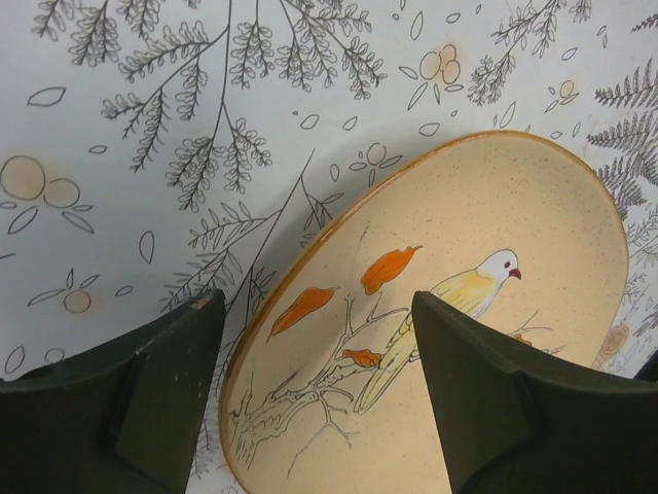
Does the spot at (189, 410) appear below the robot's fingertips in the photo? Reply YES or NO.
YES
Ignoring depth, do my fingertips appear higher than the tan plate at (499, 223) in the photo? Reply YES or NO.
NO
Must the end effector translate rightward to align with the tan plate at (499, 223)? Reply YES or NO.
YES
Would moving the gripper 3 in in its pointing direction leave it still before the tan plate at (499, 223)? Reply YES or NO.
NO
